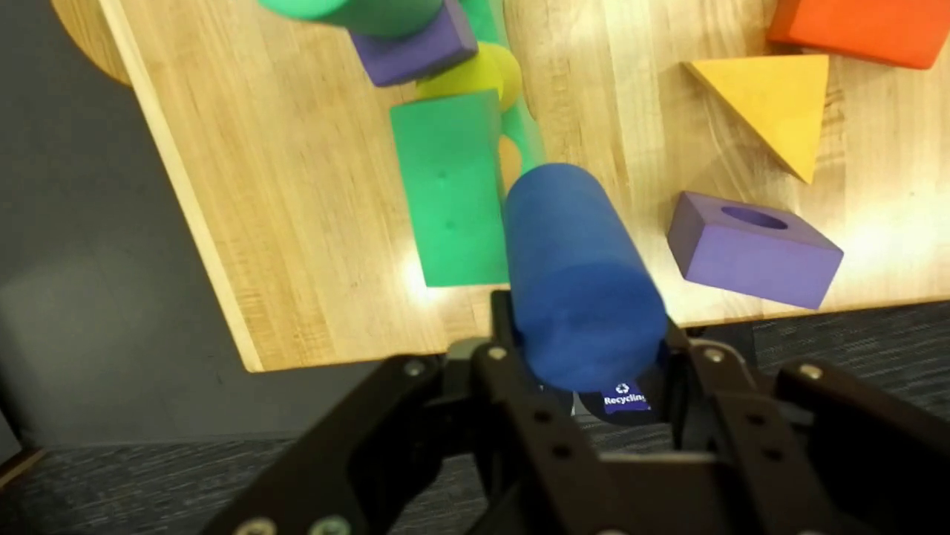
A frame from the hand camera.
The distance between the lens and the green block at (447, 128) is 0.201 m.
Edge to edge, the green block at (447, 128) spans 0.038 m.
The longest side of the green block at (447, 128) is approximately 0.073 m.
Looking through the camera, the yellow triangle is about 0.306 m away.
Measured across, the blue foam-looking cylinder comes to 0.036 m.
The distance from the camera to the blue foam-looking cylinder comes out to 0.143 m.
